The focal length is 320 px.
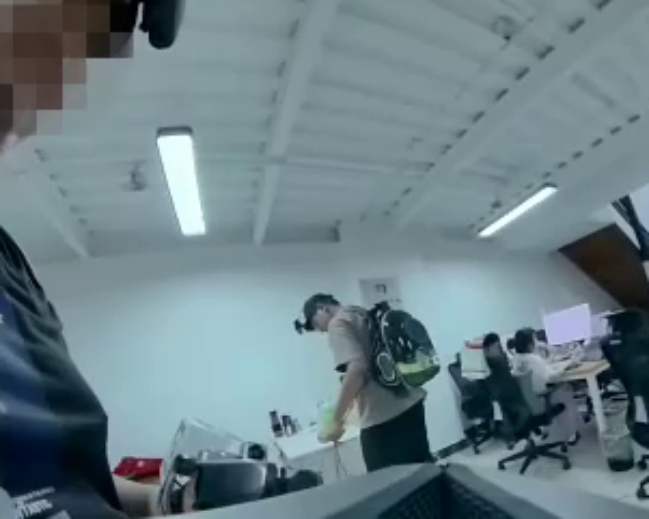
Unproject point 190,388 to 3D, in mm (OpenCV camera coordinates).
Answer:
(-1311, 1153, 3027)

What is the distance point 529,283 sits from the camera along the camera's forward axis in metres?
4.299

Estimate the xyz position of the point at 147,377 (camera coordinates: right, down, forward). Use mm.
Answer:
(-1712, 1028, 2995)

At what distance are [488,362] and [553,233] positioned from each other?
3047mm

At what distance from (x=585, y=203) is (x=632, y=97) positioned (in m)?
1.727

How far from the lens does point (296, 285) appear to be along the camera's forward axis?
3.642m

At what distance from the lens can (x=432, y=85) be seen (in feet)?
6.947

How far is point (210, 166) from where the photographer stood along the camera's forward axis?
2.750 m

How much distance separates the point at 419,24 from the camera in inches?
66.10

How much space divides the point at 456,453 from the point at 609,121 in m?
3.944

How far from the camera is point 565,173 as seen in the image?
308.9 cm

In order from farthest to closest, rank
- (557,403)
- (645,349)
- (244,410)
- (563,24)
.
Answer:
(244,410), (557,403), (563,24), (645,349)

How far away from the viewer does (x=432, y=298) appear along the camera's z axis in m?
3.834

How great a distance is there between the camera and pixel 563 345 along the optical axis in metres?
2.650

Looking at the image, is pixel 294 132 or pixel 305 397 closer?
pixel 294 132

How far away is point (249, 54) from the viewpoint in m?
1.846

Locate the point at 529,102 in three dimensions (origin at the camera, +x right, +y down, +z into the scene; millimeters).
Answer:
(1347, -1191, 1940)

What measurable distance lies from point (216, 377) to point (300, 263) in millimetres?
1467

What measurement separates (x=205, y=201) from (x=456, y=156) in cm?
230.7

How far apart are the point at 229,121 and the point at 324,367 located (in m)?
2.356

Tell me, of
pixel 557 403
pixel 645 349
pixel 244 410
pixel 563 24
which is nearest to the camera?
pixel 645 349

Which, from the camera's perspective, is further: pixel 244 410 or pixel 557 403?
pixel 244 410

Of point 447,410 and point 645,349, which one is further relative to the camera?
point 447,410
